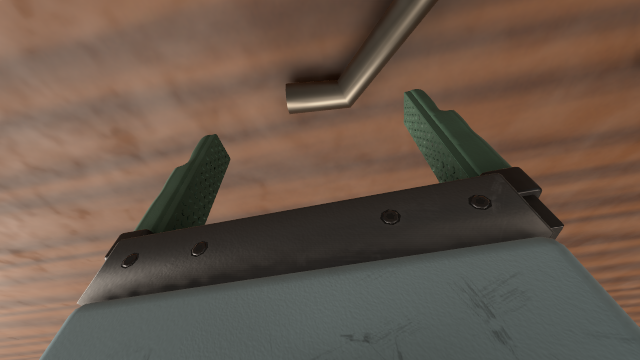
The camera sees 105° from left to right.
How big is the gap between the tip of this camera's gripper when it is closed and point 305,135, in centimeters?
8.4

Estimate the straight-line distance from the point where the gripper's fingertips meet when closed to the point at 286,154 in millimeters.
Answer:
101

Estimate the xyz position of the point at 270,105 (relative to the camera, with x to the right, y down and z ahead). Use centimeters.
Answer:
(-4.2, -6.4, 21.2)

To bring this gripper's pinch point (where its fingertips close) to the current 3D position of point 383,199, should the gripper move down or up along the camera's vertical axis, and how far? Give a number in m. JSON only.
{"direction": "down", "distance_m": 0.036}

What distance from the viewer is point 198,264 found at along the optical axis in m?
0.062

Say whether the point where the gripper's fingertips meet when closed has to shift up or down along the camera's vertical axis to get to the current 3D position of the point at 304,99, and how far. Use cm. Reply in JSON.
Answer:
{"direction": "up", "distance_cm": 2.9}

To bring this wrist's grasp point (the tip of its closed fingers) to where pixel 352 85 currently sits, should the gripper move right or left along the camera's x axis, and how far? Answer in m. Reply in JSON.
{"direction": "right", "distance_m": 0.030}

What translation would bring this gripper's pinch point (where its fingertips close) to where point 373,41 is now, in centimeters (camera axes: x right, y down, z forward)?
(4.2, -6.1, 1.6)

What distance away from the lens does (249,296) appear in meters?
0.052

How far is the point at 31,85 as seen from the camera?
195 millimetres

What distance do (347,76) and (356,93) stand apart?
14 millimetres

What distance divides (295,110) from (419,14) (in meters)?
0.102

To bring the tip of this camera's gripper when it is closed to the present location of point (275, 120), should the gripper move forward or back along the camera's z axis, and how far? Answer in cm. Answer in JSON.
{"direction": "forward", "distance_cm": 7.2}

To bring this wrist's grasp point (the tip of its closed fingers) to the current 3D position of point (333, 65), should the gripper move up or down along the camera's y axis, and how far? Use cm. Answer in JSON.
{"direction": "up", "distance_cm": 5.8}

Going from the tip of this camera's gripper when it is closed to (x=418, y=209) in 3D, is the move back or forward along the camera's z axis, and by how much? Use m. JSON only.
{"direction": "back", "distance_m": 0.089}

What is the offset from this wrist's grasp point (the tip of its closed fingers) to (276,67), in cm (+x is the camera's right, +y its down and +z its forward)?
(-2.8, -5.6, 4.3)

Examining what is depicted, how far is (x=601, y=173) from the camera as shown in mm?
278

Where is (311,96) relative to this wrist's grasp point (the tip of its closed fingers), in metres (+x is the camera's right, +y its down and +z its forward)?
(0.000, -0.031, 0.037)

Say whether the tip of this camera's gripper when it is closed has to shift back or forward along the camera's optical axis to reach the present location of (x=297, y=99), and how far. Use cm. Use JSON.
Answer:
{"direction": "forward", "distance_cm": 3.7}

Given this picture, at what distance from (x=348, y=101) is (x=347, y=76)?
0.058 ft
